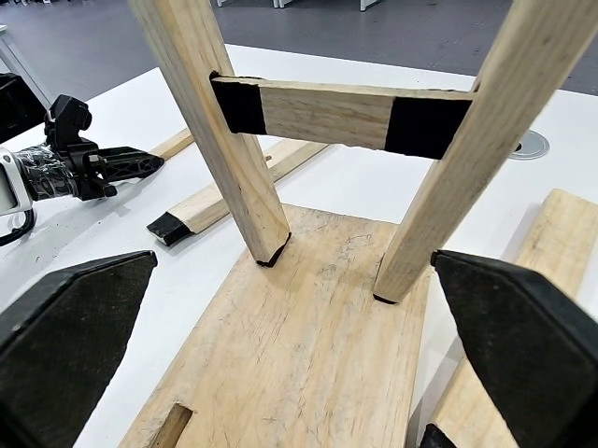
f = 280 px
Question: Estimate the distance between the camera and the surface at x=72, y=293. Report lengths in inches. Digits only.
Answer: 2.5

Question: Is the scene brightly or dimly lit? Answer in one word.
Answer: Brightly

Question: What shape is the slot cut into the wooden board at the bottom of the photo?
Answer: Rectangular

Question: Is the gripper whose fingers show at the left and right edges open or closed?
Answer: The gripper is open.

